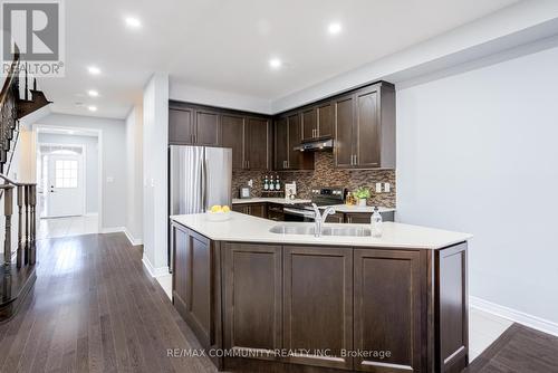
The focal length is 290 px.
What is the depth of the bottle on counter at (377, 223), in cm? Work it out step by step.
Opposite edges: (376, 206), (376, 237)
Physical size ≈ 21.2 cm
Size in the image = 237 − 206 = 31 px
Distance from the camera = focal length × physical size ÷ size in the image = 290 × 21.2 ÷ 31 = 198.3 cm
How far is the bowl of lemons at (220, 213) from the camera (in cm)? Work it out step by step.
Opposite edges: (207, 212), (231, 212)
Physical size ≈ 22.8 cm
Size in the image = 231 − 207 = 24 px
Distance from the camera = focal length × physical size ÷ size in the image = 290 × 22.8 ÷ 24 = 275.5 cm
